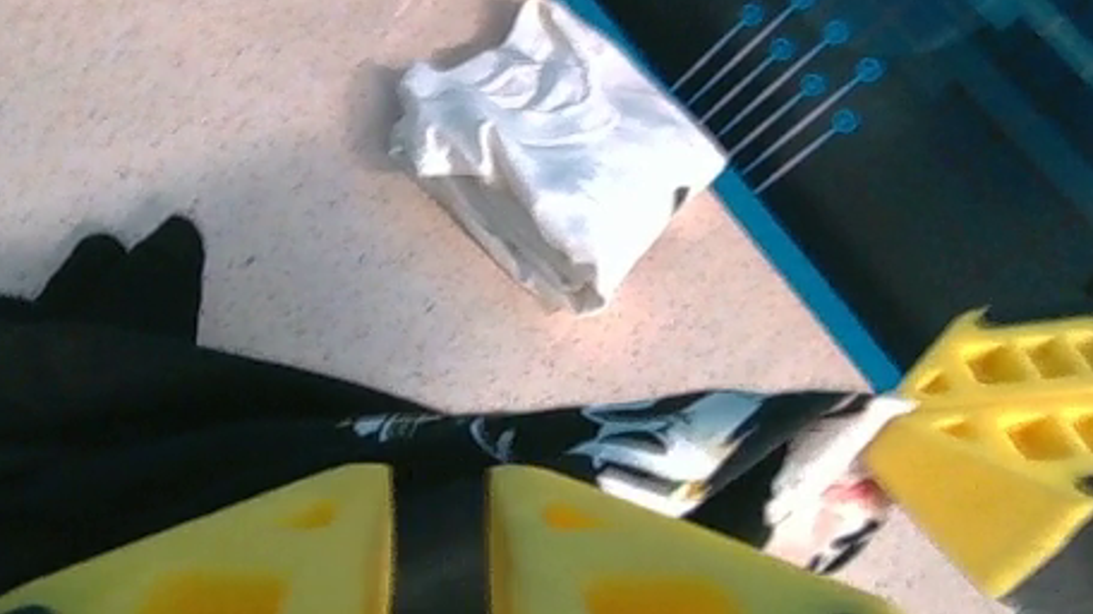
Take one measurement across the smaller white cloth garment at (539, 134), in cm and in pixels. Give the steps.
Physical span ≈ 16.3 cm
Opposite edges: (467, 62), (650, 245)
Span in pixels = √((650 − 467)² + (245 − 62)²) = 259 px
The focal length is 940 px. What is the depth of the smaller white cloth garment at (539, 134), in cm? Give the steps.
Depth = focal length × physical span ÷ span in pixels = 940 × 16.3 ÷ 259 = 59.2 cm
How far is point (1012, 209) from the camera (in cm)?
63.8
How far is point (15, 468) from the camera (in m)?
0.28
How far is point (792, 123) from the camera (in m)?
0.73
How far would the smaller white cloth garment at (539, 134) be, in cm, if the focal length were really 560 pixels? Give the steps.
Depth = focal length × physical span ÷ span in pixels = 560 × 16.3 ÷ 259 = 35.2 cm
